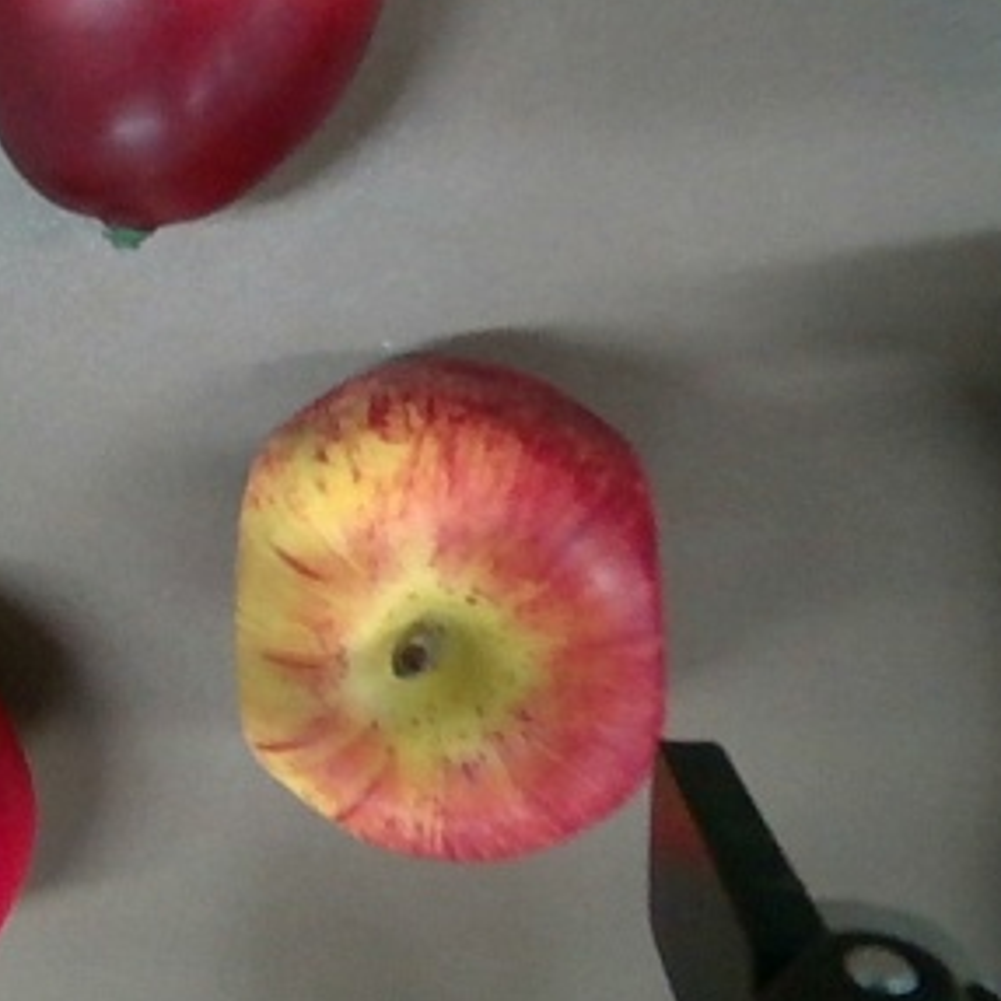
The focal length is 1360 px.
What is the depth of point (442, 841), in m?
0.192
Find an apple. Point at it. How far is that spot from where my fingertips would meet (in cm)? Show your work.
Where the fingertips would meet: at (251, 815), depth ≈ 16.4 cm
Apple: at (446, 628), depth ≈ 19.0 cm
Ahead = object depth − fingertip depth = 19.0 − 16.4 = 2.6 cm
Right of the fingertips ≈ 2.6 cm
Down from the fingertips ≈ -1.7 cm
Total distance = √(ahead² + right² + down²) = √(2.6² + 2.6² + (-1.7)²) = 4.1 cm
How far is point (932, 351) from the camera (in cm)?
23.1
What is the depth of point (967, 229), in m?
0.227
